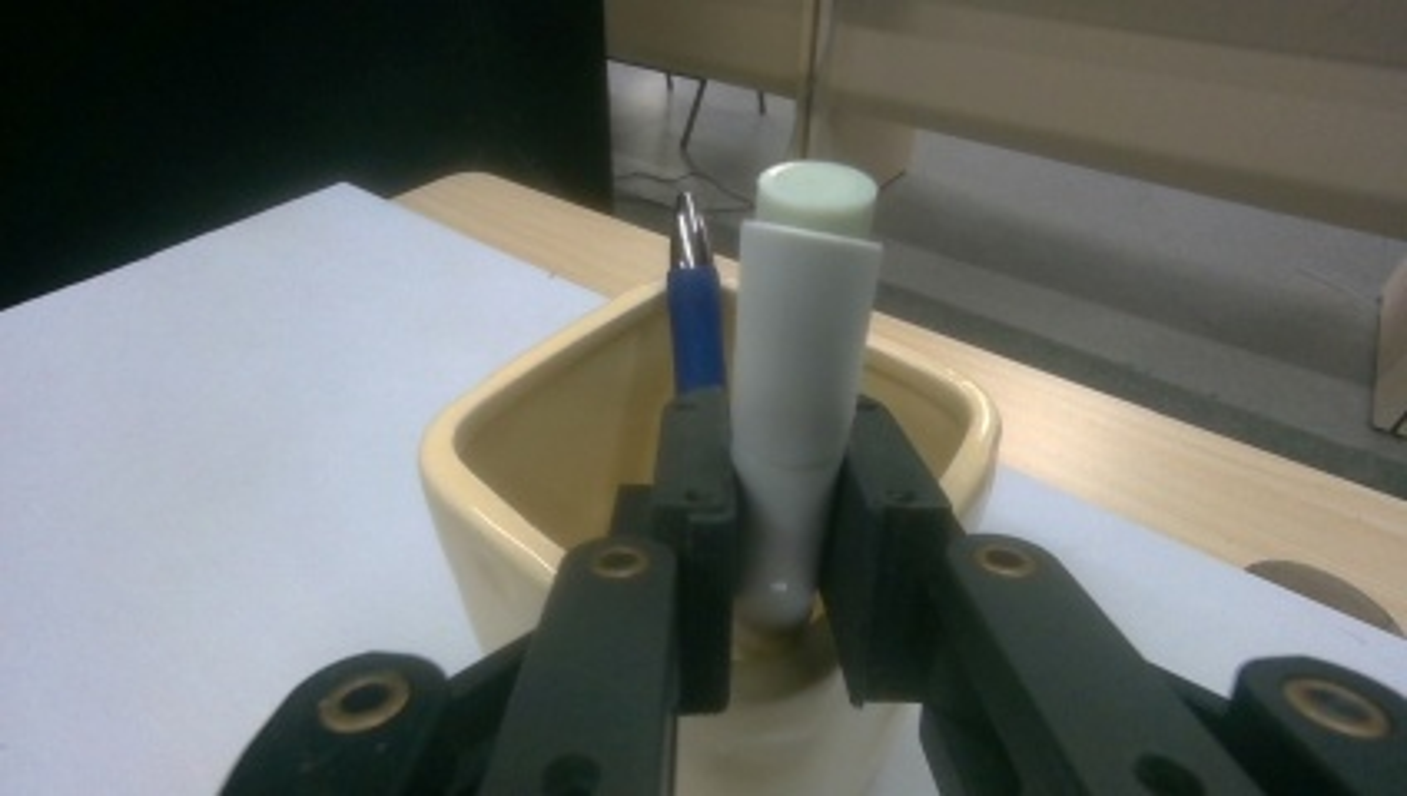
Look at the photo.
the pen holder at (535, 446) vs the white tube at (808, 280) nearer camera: white tube
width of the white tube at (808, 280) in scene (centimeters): 1.4
